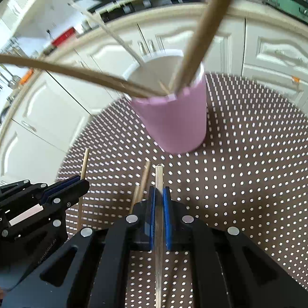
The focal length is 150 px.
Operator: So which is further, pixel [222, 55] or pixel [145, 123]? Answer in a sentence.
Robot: Out of pixel [222, 55] and pixel [145, 123], the one further from the camera is pixel [222, 55].
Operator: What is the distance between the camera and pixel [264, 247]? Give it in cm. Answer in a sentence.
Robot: From the viewpoint of this photo, pixel [264, 247] is 11.2 cm away.
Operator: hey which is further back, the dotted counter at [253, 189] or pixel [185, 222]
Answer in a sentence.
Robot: Of the dotted counter at [253, 189] and pixel [185, 222], the one with the larger depth is the dotted counter at [253, 189].
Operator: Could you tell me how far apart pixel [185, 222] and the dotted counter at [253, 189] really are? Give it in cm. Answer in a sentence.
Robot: The real-world distance between pixel [185, 222] and the dotted counter at [253, 189] is approximately 12.8 cm.
